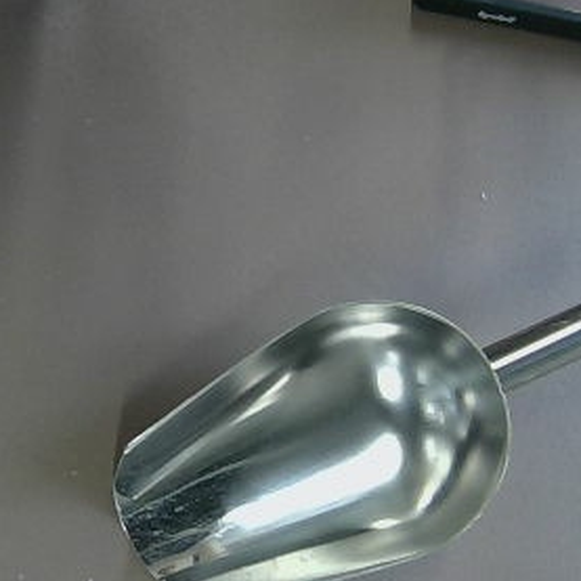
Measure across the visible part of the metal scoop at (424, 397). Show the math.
Real span ≈ 8.4 cm
Opposite edges: (371, 303), (484, 504)
Span in pixels = √((484 − 371)² + (504 − 303)²) = 231 px
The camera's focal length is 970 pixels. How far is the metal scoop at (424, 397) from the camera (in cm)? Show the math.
Distance = focal length × real span / span in pixels = 970 × 8.4 / 231 = 35.3 cm
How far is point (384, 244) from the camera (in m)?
0.396
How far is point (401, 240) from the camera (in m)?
0.397
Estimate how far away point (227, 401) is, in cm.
36.1
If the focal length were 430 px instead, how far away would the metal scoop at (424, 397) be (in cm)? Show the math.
Distance = focal length × real span / span in pixels = 430 × 8.4 / 231 = 15.6 cm
